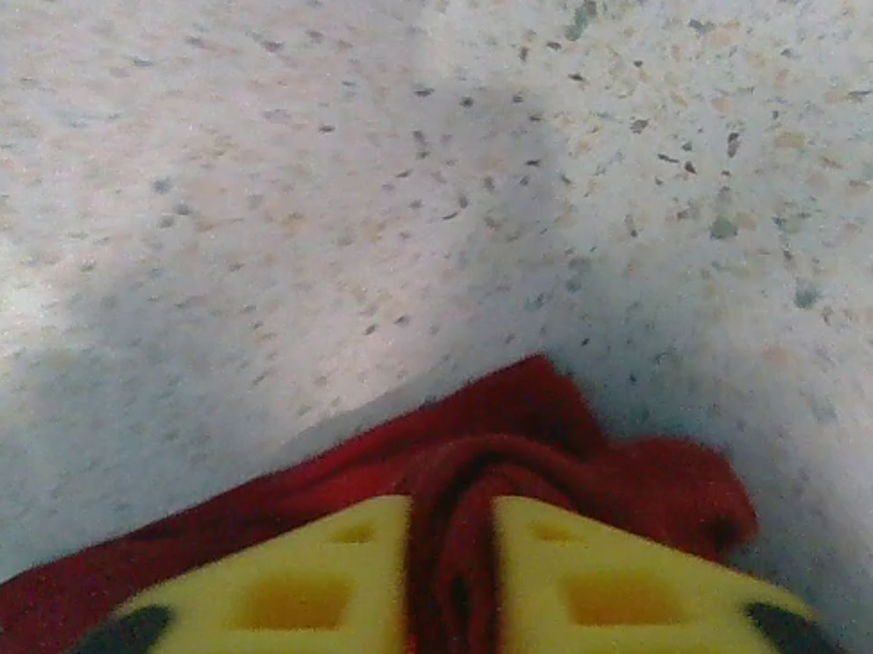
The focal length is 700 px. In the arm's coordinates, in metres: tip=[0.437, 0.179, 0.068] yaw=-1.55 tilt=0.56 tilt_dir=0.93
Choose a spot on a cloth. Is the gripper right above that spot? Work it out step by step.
Cloth: pixel (42, 611)
Going straight down, the gripper lands at: (452, 534)
Error right in the image ≈ -0.157 m
Error up in the image ≈ -0.081 m
Image right, in the arm's axes = (cos(yaw), sin(yaw)) = (cos(-1.55), sin(-1.55)) = (0.021, -1.000)
Image up, in the arm's axes = (-sin(yaw), cos(yaw)) = (1.000, 0.021)
Move = error right × image right + error up × image up = -0.157 × (0.021, -1.000) + (-0.081) × (1.000, 0.021) = (-0.084, 0.155) m
New position = tip + move = (0.437, 0.179) + (-0.084, 0.155) = (0.353, 0.334) m
Length of the move = √((-0.084)² + 0.155²) = 0.176 m
Lined up (within 0.02 m)? 0.176 ≥ 0.02, so no
